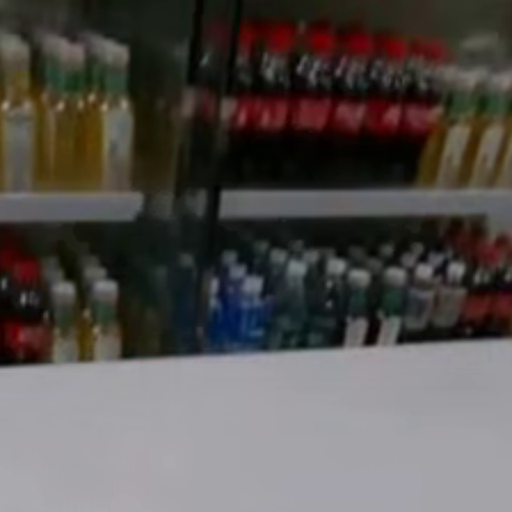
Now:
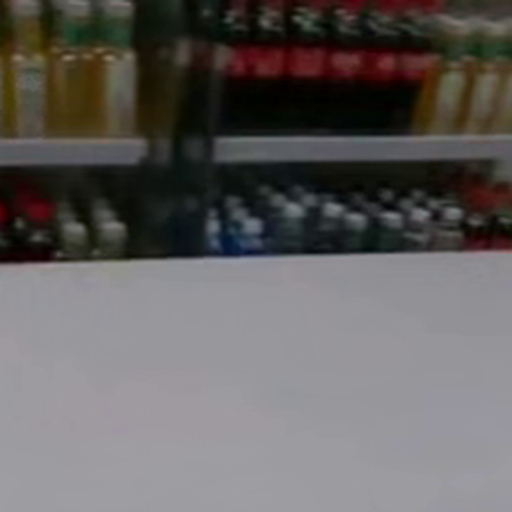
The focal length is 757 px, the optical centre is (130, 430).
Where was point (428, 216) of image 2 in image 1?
[431, 272]
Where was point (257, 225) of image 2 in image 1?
[257, 282]
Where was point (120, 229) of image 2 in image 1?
[112, 289]
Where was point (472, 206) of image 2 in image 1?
[474, 262]
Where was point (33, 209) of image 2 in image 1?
[18, 267]
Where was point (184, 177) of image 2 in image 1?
[180, 234]
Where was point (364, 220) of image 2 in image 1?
[367, 277]
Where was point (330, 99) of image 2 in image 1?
[334, 152]
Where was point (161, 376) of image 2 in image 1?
out of view
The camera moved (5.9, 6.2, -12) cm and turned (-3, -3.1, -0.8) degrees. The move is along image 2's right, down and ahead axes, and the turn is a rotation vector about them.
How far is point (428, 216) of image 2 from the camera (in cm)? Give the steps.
Match in image 1: (431, 272)
Lens distortion: small
Without the rotation = (431, 272) rotated by (3, 3.1, 0.8) degrees = (486, 231)
Disparity in x = 486 - 428 = 58 px
Pixels from centre = 486 - 130 = 356 px
Depth = (focal length * move right - pixels from centre * move ahead) / disparity = (757 * 5.9 - 356 * (-12)) / 58 = (4466.3 - (-4272)) / 58 = 8738.3 / 58 = 150.7 cm
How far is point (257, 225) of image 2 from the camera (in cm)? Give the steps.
Match in image 1: (257, 282)
Lens distortion: small
Without the rotation = (257, 282) rotated by (3, 3.1, 0.8) degrees = (304, 241)
Disparity in x = 304 - 257 = 47 px
Pixels from centre = 304 - 130 = 174 px
Depth = (focal length * move right - pixels from centre * move ahead) / disparity = (757 * 5.9 - 174 * (-12)) / 47 = (4466.3 - (-2088)) / 47 = 6554.3 / 47 = 139.5 cm
